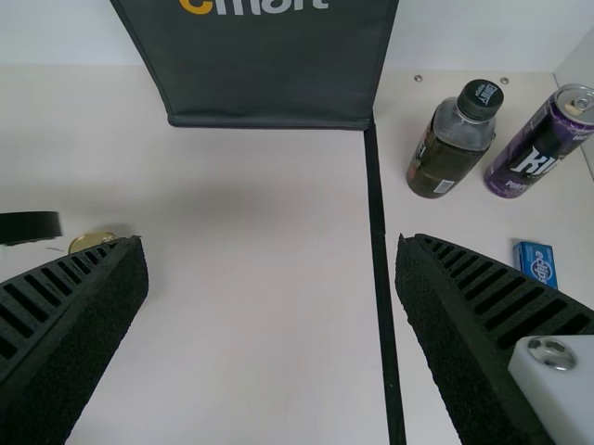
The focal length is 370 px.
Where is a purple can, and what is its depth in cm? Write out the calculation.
Position in the image: (561, 124)
Edge pixels: (526, 124), (562, 160)
Size in the image = sqrt((562 - 526)**2 + (160 - 124)**2) = 51 px
Real size ~ 5.6 cm
Distance from the camera = focal length * real size / size in the image = 370 * 5.6 / 51 = 40.6 cm
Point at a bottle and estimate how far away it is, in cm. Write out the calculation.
Position in the image: (458, 134)
Edge pixels: (429, 125), (484, 153)
Size in the image = sqrt((484 - 429)**2 + (153 - 125)**2) = 62 px
Real size ~ 6.5 cm
Distance from the camera = focal length * real size / size in the image = 370 * 6.5 / 62 = 38.8 cm
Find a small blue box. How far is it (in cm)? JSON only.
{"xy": [533, 259], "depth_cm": 43.9}
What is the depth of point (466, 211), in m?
0.487
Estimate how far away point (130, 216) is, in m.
0.481
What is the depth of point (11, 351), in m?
0.068
